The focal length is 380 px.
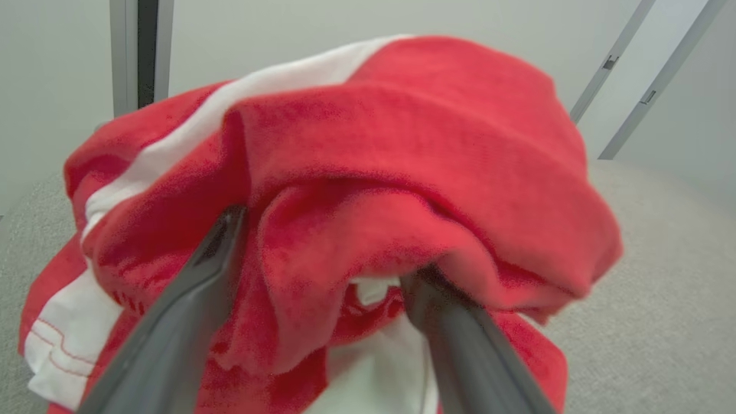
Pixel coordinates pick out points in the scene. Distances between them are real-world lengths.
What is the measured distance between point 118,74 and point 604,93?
1034mm

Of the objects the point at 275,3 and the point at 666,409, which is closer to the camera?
the point at 666,409

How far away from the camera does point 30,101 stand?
0.431 m

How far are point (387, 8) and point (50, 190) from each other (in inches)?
21.87

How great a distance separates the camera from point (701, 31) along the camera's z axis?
80.4 cm

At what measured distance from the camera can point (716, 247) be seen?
44.1cm

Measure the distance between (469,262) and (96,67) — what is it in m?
0.572

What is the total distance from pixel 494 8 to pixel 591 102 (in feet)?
1.429

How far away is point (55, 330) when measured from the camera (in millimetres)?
116

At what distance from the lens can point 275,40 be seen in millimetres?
558

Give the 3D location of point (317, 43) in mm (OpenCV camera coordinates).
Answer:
(-82, -265, 595)

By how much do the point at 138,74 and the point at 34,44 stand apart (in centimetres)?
12.4

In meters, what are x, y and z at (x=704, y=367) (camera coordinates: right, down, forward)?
(0.221, 0.106, 0.264)

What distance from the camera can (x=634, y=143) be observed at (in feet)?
3.167

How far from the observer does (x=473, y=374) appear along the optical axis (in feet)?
0.214

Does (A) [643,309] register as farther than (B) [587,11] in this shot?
No

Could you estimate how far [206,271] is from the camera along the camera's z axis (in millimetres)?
75

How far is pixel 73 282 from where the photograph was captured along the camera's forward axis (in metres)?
0.123

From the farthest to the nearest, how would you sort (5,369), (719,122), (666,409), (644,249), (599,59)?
(599,59), (719,122), (644,249), (666,409), (5,369)

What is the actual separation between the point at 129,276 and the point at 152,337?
0.044 m

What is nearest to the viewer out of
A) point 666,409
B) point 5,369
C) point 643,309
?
point 5,369

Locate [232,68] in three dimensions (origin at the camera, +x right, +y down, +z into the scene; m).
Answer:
(-0.209, -0.213, 0.552)

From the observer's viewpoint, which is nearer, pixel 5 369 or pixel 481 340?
pixel 481 340
